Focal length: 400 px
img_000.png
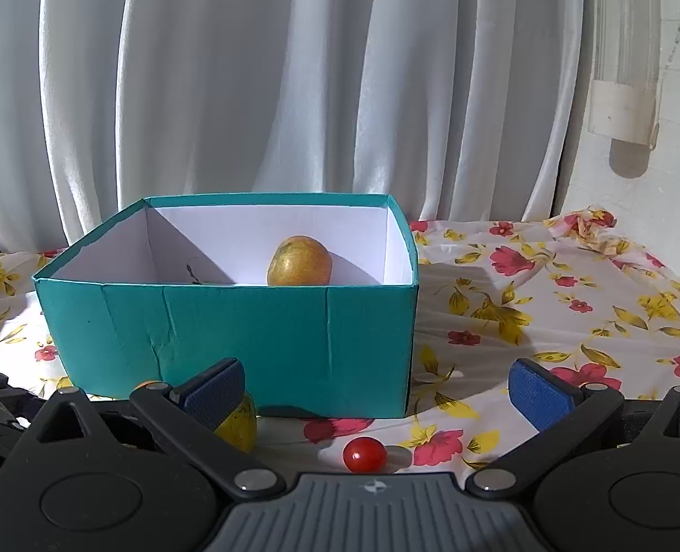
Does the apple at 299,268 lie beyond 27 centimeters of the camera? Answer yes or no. Yes.
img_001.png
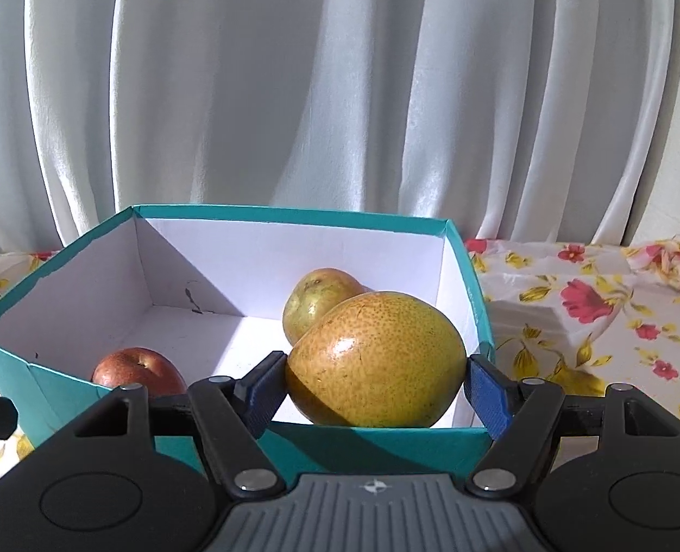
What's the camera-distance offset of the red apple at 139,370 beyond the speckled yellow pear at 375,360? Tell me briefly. Close to 11.5 centimeters.
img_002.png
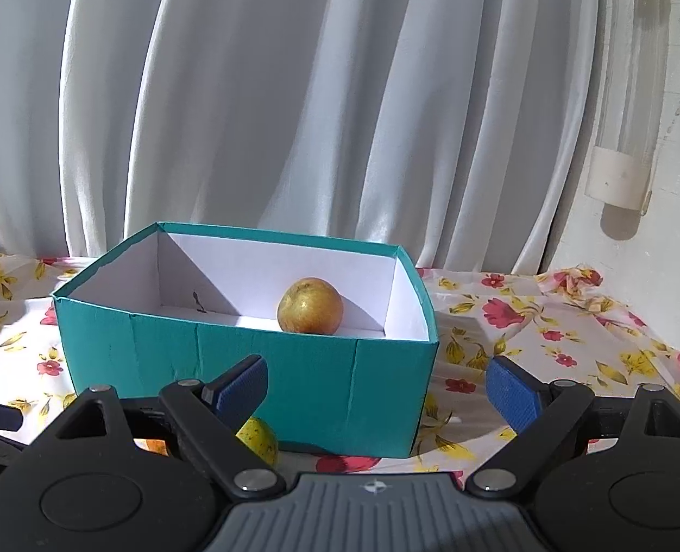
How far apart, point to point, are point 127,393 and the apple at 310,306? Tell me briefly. It's about 19.8 centimeters.
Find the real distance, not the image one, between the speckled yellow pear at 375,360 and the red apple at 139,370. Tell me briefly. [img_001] ~18.3 centimeters
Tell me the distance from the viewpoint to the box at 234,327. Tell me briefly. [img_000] Estimated at 24.6 centimeters.
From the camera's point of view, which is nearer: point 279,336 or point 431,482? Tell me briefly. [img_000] Point 431,482, by the look of it.
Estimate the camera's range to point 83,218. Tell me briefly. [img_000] Maybe 50.9 centimeters.
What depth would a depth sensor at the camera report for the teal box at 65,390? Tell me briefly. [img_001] Depth: 14.9 centimeters.
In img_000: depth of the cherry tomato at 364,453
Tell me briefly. About 23.3 centimeters.
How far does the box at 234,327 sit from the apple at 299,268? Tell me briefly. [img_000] Looks like 15.3 centimeters.
